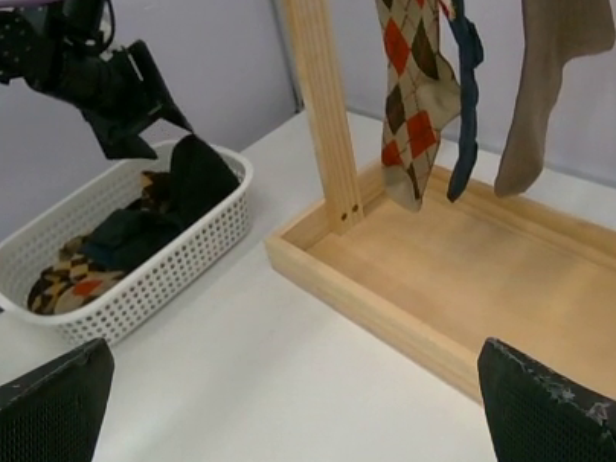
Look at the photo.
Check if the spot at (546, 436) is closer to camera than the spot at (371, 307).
Yes
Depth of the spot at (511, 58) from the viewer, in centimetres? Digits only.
80.7
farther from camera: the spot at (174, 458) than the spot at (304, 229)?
No
